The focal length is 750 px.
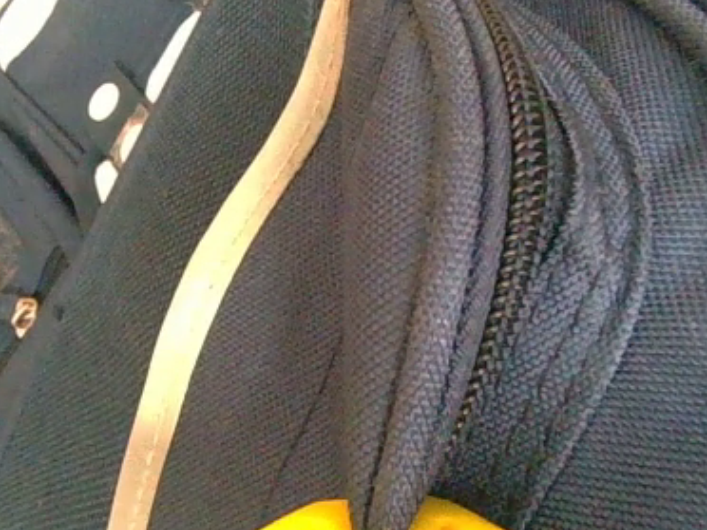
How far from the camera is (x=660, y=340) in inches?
3.69

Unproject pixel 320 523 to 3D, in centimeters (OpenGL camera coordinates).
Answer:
(-0.4, -2.9, -8.3)

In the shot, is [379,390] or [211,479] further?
[211,479]

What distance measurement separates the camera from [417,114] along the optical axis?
9.6 centimetres

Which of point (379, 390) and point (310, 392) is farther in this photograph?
point (310, 392)

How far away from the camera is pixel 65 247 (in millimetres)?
307

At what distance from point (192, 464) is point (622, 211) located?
79 mm

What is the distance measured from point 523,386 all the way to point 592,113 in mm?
40

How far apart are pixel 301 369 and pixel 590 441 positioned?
0.045 m

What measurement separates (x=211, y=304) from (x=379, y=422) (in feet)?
0.169

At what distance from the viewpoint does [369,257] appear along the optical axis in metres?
0.092

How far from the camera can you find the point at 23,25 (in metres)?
0.334

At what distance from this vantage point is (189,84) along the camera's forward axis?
0.139 meters

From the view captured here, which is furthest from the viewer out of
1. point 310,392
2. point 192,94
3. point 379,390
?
point 192,94

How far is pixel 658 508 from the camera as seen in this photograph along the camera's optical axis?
0.290 feet

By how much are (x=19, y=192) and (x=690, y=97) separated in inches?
11.48

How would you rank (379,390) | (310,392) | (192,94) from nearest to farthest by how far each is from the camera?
(379,390)
(310,392)
(192,94)

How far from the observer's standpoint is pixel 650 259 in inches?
3.80

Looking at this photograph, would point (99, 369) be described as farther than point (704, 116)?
Yes

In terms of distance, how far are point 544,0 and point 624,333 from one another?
60mm

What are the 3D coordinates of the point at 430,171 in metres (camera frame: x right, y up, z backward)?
(0.009, 0.011, -0.092)

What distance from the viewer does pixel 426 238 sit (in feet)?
0.294

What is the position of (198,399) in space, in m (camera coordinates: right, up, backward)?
(-0.026, -0.023, -0.126)
